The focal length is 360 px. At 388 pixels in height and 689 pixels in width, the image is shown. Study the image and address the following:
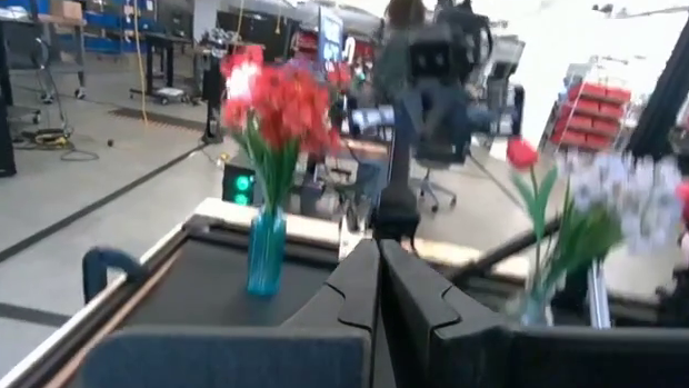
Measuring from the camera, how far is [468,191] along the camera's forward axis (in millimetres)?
3961

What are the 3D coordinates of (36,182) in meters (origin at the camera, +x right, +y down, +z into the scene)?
(-2.220, -0.080, 2.586)

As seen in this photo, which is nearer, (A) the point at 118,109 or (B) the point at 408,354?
(B) the point at 408,354

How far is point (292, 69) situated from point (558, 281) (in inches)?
17.61

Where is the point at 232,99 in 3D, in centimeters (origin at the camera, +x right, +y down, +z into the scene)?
(-12.9, -10.9, 41.6)

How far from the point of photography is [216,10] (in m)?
4.760

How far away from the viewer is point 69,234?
2.092 meters

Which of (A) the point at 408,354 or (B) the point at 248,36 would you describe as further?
(B) the point at 248,36

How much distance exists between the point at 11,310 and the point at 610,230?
6.882 feet

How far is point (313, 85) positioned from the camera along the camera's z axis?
0.429 m

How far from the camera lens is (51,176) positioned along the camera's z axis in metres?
2.733

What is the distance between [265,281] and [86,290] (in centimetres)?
25.5

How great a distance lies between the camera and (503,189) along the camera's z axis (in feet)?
14.066

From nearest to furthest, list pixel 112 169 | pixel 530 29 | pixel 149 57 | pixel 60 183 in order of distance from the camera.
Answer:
pixel 60 183
pixel 112 169
pixel 530 29
pixel 149 57

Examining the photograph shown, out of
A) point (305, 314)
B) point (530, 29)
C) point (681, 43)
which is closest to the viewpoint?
point (305, 314)

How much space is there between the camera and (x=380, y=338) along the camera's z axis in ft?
1.672

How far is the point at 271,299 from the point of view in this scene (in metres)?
0.550

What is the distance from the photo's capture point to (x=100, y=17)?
16.319 ft

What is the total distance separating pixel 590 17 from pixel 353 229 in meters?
5.167

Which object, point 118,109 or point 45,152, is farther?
point 118,109

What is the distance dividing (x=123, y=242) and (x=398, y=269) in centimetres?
241.5

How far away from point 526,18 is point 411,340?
5.377 m

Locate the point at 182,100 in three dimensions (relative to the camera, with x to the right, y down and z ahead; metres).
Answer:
(-2.425, -1.401, 5.404)
